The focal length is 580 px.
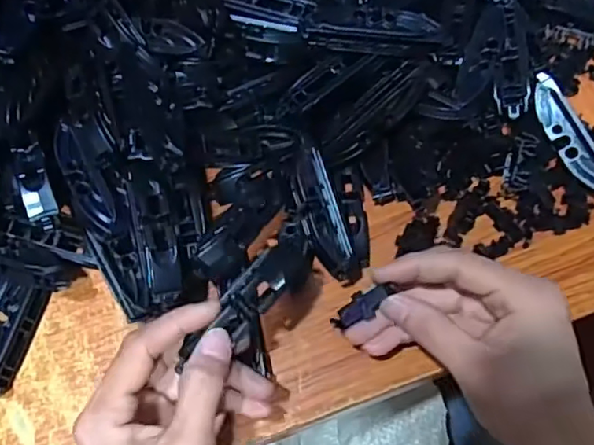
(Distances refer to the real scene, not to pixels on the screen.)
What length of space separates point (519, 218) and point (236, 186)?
165 millimetres

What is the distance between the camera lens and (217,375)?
24.5 centimetres

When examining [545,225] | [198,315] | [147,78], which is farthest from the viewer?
[545,225]

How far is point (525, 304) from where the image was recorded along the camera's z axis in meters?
0.26

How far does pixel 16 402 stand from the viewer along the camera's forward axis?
30.1 centimetres

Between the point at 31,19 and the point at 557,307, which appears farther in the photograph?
the point at 31,19

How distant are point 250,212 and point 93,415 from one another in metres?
0.13

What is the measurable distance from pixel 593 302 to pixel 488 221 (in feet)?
0.23

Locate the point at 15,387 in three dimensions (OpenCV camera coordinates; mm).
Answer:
(-153, 90, 304)

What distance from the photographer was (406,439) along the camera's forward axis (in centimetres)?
45.6

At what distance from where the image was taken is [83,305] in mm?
325

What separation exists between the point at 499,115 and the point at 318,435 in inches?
12.84

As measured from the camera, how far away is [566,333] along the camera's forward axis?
10.32 inches

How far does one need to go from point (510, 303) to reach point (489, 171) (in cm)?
11.2

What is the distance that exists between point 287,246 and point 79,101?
5.51 inches

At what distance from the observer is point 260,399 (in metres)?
0.27

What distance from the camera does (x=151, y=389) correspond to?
0.889 feet

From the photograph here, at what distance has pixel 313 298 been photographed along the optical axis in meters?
0.33

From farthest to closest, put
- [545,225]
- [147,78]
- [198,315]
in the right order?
[545,225]
[147,78]
[198,315]

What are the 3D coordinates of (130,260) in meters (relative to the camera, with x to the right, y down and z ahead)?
(-0.091, 0.021, 0.311)

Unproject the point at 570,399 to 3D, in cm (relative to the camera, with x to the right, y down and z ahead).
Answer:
(11.8, 7.7, 26.0)

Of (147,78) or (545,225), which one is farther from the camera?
(545,225)

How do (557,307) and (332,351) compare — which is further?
(332,351)
